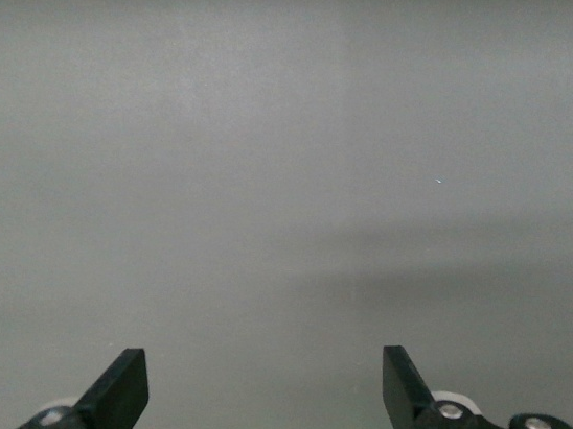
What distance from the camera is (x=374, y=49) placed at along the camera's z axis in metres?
0.53

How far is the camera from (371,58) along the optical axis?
53.5 cm

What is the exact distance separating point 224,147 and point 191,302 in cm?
23.8

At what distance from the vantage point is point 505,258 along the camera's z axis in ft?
1.90

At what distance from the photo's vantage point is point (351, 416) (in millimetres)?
640

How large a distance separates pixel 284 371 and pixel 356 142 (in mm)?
365

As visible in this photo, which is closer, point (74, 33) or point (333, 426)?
point (74, 33)

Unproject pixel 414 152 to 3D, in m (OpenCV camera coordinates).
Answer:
(0.176, -0.085, 0.556)

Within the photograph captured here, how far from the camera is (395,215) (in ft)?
1.88

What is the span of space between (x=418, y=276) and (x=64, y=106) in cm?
55.7

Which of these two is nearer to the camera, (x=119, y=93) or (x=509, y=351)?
(x=119, y=93)

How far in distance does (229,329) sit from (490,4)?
576 millimetres

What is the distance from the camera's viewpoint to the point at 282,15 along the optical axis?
52.9 cm

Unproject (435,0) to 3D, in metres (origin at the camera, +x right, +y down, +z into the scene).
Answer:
(0.191, -0.275, 0.518)

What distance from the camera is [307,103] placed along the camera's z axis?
0.55 metres

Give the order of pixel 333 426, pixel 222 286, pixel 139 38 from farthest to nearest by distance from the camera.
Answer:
pixel 333 426 > pixel 222 286 > pixel 139 38

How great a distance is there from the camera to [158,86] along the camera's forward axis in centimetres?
55.3

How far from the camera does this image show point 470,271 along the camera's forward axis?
0.59 metres

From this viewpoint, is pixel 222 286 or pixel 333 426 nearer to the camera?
pixel 222 286

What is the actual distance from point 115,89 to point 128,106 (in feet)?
0.09

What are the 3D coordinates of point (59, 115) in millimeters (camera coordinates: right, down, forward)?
(-316, -138, 566)

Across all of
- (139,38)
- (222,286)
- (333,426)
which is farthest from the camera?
(333,426)

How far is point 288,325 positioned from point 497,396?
349mm
